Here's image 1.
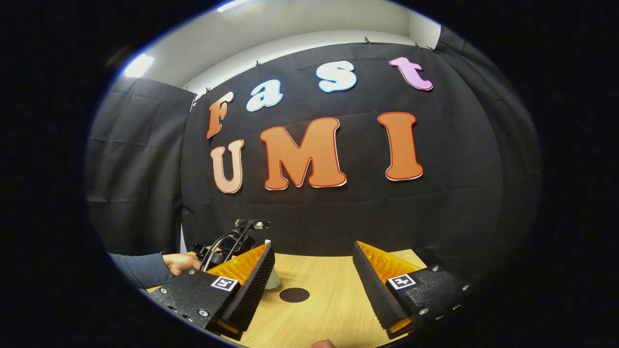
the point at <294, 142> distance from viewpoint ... 613 millimetres.
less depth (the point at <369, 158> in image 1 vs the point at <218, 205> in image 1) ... The point at <369, 158> in image 1.
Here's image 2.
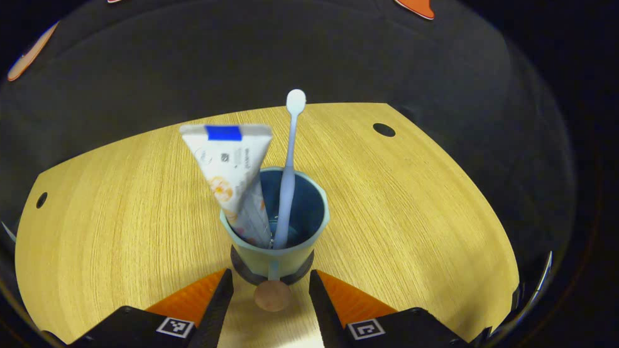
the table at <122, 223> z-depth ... 199 millimetres.
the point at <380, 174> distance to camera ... 343 millimetres.
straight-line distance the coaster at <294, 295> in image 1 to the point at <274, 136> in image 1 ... 695 millimetres.
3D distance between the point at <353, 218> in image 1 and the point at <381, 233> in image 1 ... 136 millimetres.
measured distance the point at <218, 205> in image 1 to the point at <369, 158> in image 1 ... 865 millimetres.
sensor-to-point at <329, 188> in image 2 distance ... 303 millimetres.
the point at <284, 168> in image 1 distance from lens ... 640 millimetres.
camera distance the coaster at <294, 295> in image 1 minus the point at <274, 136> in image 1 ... -303 millimetres.
